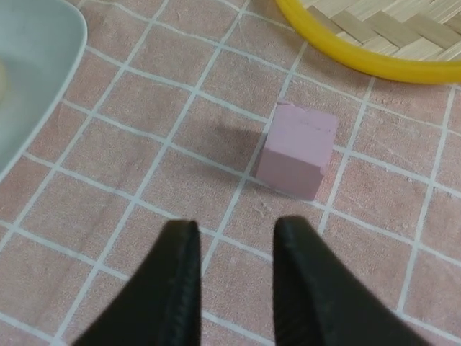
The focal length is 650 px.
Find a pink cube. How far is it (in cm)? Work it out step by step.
Location: (304, 127)
Opposite edges: (284, 192), (310, 108)
Size in pixels = √((310 - 284)² + (192 - 108)²) = 88 px
Actual size ≈ 4.7 cm
Depth = focal length × actual size / size in pixels = 650 × 4.7 / 88 = 34.7 cm
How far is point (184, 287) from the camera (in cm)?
9.0
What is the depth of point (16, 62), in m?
0.393
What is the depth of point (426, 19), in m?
0.429
